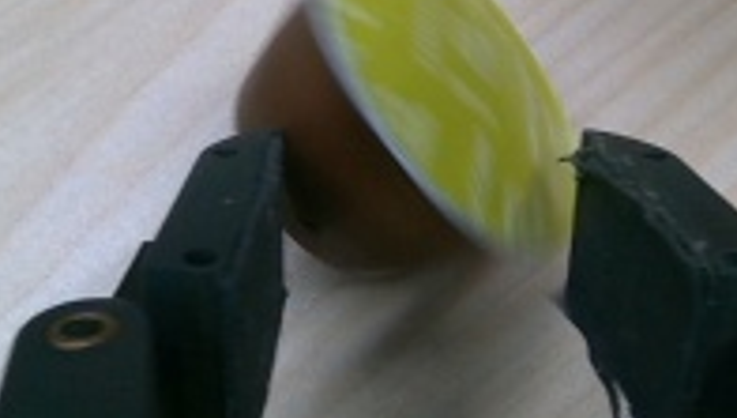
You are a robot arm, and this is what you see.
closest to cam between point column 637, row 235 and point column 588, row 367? point column 637, row 235
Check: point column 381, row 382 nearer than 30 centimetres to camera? yes
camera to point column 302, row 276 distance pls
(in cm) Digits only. 13
